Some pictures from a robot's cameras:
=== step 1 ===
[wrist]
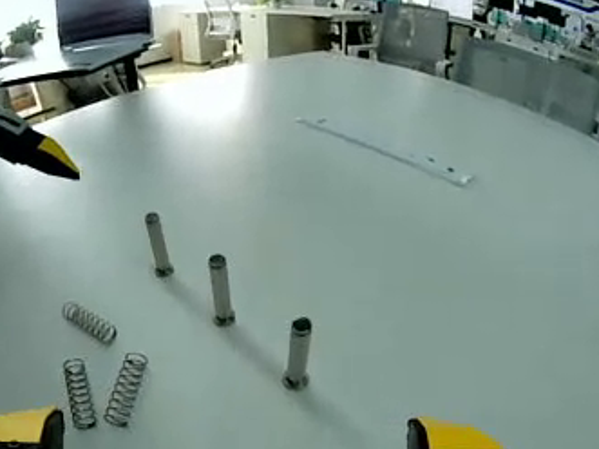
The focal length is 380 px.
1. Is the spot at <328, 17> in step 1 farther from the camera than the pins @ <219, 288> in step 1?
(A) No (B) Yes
B
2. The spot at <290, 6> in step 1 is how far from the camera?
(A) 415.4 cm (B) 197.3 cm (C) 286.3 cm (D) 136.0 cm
A
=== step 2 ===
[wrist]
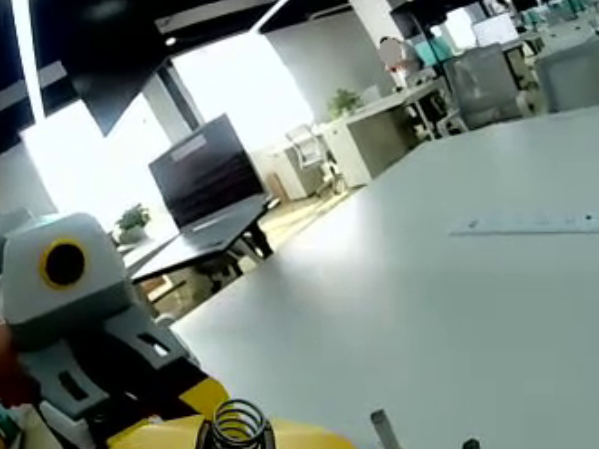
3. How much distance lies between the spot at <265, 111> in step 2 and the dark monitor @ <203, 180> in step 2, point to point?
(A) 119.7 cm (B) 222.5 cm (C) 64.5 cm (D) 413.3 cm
D
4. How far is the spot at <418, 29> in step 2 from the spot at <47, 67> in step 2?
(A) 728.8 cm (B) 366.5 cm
B
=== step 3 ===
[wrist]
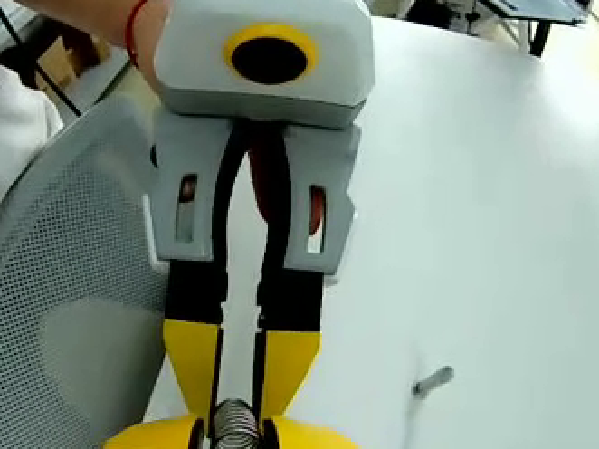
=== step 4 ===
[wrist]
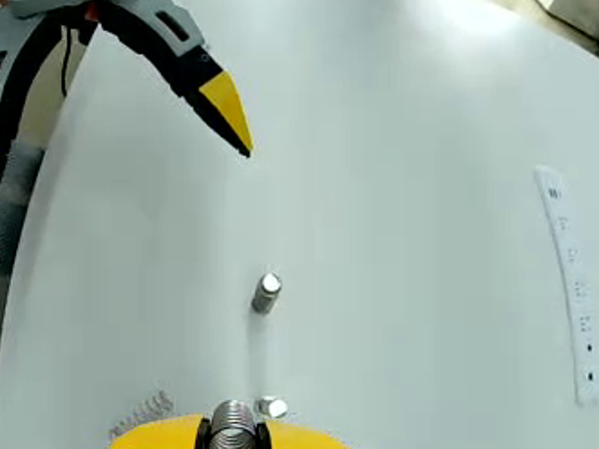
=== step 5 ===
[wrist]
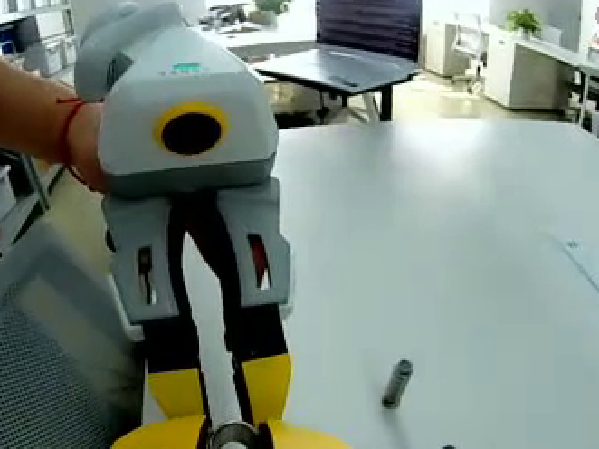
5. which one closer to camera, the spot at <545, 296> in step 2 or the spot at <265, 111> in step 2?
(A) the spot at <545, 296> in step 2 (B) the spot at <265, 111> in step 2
A
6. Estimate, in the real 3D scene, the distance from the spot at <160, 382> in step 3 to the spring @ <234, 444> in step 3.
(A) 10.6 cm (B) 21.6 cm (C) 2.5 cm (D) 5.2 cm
B
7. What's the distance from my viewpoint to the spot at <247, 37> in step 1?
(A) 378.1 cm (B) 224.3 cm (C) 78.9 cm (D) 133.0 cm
A
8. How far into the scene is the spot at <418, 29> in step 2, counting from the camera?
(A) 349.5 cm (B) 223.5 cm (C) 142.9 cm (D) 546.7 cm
A
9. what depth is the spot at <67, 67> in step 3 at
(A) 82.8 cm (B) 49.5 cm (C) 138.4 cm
C
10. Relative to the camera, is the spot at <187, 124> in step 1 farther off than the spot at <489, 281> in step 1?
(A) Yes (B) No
A
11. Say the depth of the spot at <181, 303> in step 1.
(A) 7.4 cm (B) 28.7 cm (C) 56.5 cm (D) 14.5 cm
B
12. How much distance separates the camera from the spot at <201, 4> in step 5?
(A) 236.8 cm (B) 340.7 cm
B
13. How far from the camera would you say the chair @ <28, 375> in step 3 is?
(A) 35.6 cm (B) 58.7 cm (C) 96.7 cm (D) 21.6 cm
D
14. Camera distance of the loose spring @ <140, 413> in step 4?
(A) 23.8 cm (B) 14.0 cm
A
